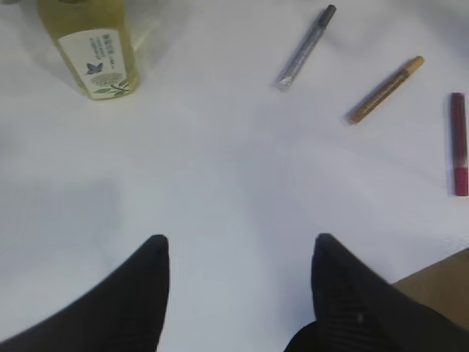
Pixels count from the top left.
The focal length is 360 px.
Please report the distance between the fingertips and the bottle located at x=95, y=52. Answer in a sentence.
From the fingertips, the distance to the bottle located at x=95, y=52 comes to 24.2 centimetres.
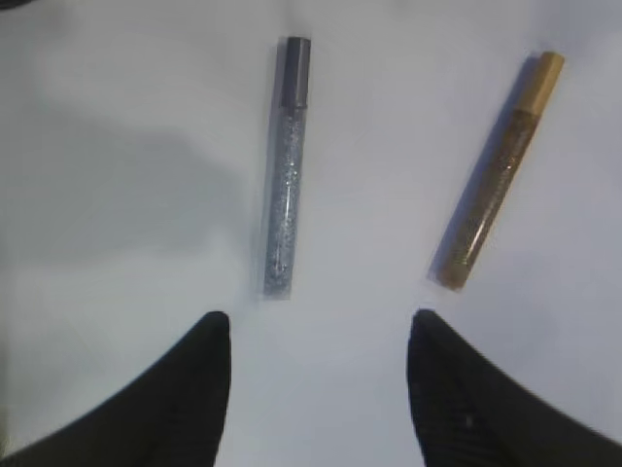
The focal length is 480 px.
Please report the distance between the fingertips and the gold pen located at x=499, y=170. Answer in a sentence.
From the fingertips, the distance to the gold pen located at x=499, y=170 comes to 16.1 centimetres.
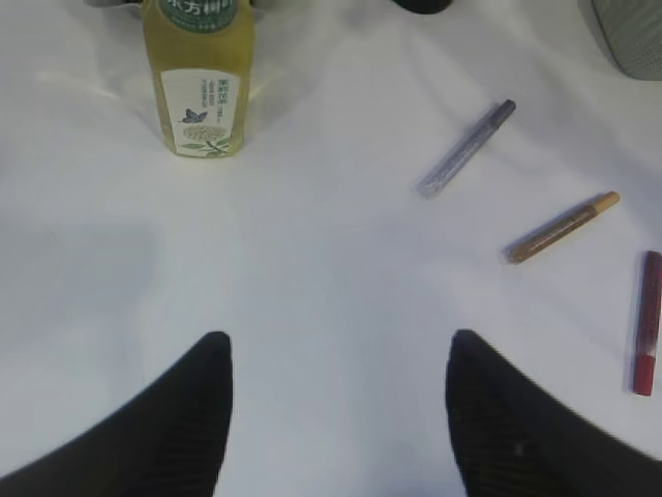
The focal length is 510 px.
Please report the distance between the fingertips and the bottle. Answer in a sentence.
From the fingertips, the distance to the bottle comes to 21.8 centimetres.
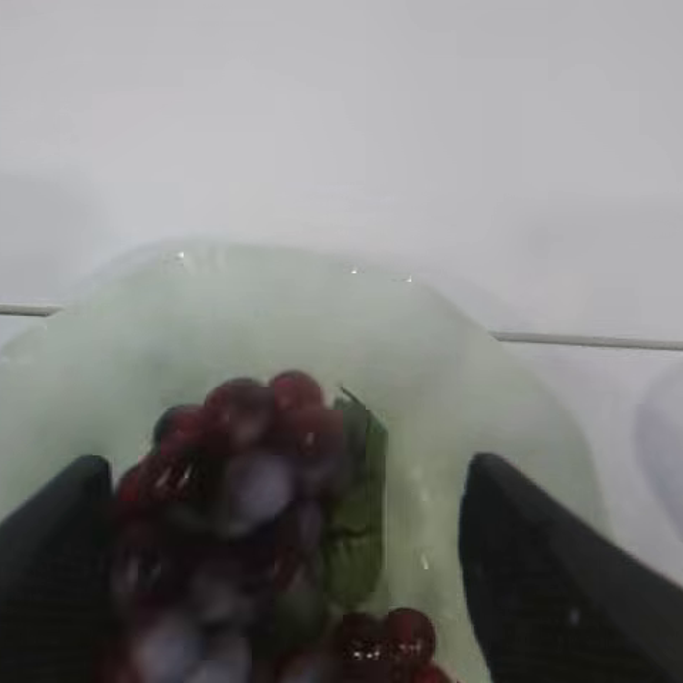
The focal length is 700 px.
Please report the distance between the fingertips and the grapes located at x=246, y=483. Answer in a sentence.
From the fingertips, the distance to the grapes located at x=246, y=483 comes to 6.0 centimetres.
